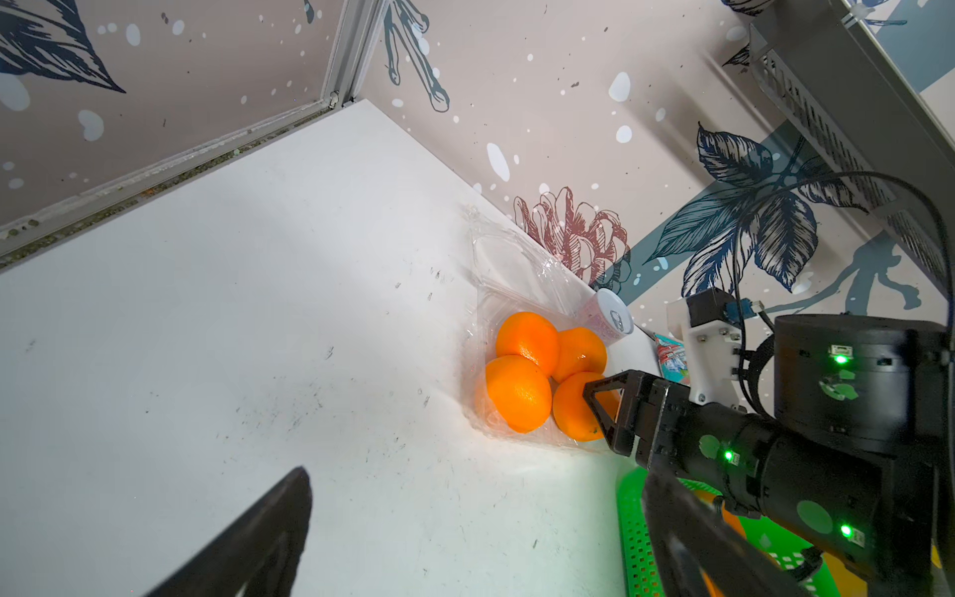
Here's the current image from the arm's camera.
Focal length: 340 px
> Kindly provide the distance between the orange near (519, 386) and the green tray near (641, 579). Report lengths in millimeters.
216 millimeters
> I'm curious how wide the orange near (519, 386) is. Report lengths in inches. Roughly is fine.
Around 2 inches, I'd say.
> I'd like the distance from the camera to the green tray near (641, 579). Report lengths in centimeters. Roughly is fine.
That's 33 centimeters.
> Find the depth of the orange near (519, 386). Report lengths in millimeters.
About 321 millimeters from the camera.
